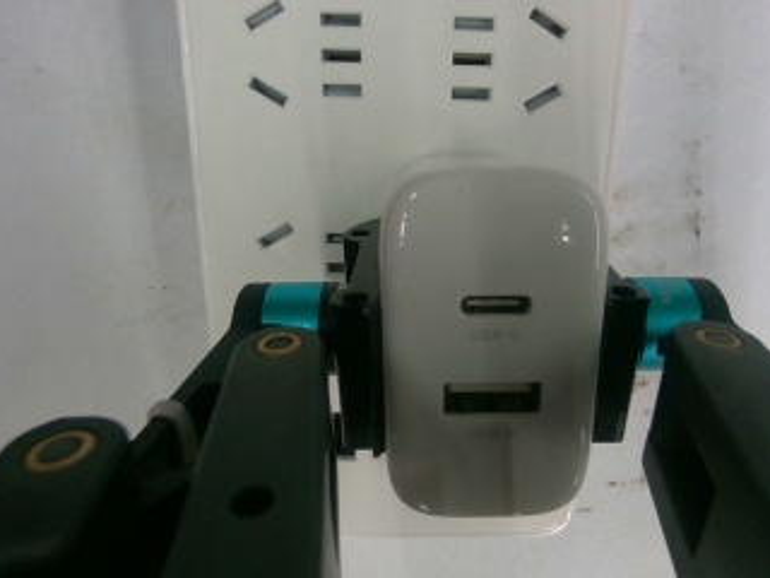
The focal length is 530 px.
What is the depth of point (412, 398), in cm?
7.7
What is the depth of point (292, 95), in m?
0.102
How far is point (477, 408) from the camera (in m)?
0.077
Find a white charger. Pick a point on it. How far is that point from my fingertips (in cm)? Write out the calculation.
Where the fingertips would meet: at (466, 319), depth ≈ 11.2 cm
White charger: at (494, 225), depth ≈ 7.1 cm
Forward = object depth - fingertip depth = 7.1 - 11.2 = -4.1 cm
Right of the fingertips ≈ 0.1 cm
Down from the fingertips ≈ -1.5 cm
Distance = √(forward² + right² + down²) = √((-4.1)² + 0.1² + (-1.5)²) = 4.4 cm
